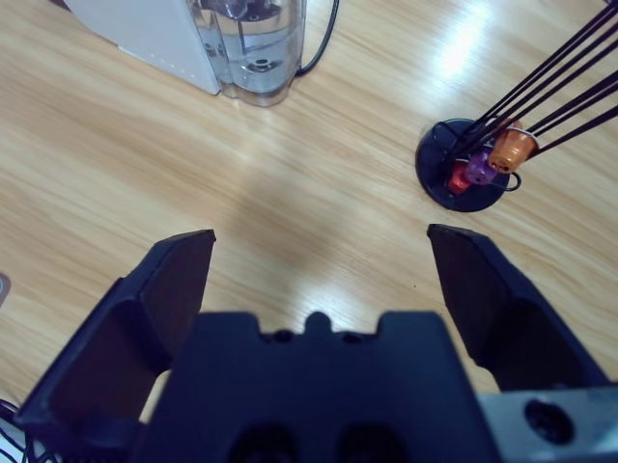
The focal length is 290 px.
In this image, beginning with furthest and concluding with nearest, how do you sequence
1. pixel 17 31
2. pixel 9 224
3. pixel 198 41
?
pixel 17 31
pixel 9 224
pixel 198 41

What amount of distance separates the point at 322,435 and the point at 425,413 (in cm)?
1.5

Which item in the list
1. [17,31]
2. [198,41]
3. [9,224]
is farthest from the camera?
[17,31]

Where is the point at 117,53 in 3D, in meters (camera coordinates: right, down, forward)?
(-0.225, -0.216, 0.316)

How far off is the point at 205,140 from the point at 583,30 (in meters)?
0.329

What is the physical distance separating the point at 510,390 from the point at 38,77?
1.591ft

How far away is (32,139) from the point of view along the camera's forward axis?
297 mm

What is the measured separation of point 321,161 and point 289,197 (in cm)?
5.5

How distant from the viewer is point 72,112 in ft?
0.998

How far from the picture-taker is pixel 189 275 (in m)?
0.097

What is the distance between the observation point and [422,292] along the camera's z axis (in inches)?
12.46

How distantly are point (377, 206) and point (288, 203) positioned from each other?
10.0 centimetres

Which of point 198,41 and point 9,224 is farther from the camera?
point 9,224

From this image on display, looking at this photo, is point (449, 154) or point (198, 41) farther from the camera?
point (449, 154)

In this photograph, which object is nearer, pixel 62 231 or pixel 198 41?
pixel 198 41

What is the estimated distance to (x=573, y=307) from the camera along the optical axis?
331 millimetres

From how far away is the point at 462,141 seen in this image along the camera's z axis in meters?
0.326

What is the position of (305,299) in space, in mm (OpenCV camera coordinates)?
(-12, 58, 305)

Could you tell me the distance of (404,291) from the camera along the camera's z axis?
12.39 inches

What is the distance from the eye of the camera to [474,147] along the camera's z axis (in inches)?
10.75

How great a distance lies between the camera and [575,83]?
364 mm

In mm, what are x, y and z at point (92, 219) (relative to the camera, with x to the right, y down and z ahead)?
(-232, -26, 294)

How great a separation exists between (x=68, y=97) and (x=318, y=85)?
0.905 ft
